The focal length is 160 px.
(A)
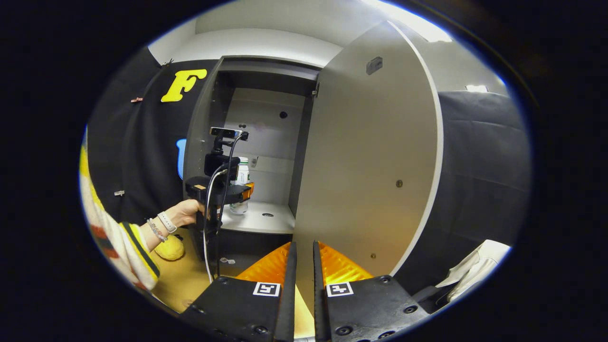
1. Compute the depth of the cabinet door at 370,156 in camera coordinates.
17.5 centimeters
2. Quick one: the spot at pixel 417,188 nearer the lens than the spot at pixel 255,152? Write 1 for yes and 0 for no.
1
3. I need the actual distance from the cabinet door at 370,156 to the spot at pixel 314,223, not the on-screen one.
20.4 centimeters
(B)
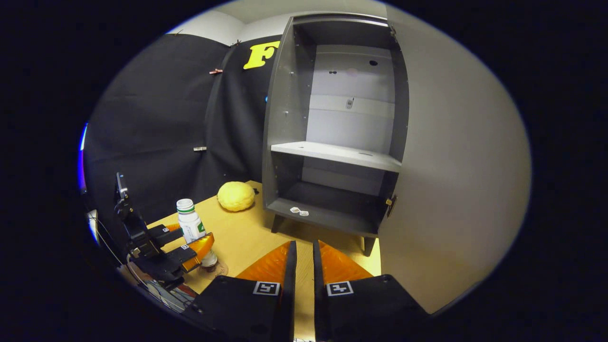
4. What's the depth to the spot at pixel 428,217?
14.0 centimeters
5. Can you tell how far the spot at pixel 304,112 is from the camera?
51.9 centimeters
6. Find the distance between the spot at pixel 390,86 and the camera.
42.3 centimeters
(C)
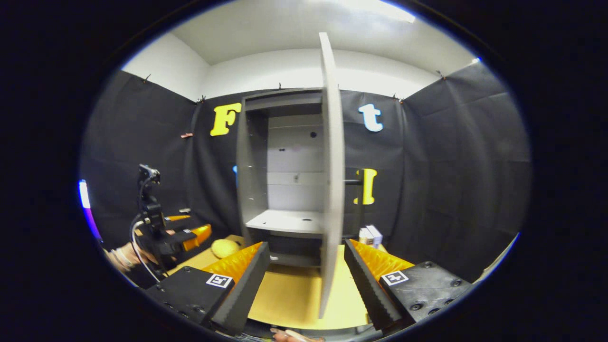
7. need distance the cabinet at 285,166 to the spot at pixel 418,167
88.9 centimeters
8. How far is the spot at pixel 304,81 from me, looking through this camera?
105.6 centimeters
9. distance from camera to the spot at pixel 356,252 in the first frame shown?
17.0 centimeters
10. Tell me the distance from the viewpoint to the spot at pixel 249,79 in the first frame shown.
46.1 centimeters
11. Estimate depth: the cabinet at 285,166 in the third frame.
79.3 centimeters
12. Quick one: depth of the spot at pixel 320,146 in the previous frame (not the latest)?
46.2 centimeters
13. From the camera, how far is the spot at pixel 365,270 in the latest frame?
7.9 centimeters
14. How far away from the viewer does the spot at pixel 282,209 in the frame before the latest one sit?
44.2 centimeters
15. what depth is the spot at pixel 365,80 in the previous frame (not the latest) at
45.5 centimeters
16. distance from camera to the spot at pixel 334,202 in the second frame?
49.9 centimeters
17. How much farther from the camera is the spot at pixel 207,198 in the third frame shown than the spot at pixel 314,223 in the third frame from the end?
68.1 centimeters
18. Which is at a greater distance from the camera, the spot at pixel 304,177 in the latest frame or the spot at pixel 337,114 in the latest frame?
The spot at pixel 304,177 in the latest frame
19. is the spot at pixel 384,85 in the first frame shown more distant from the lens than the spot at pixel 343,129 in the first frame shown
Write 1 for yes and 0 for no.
0
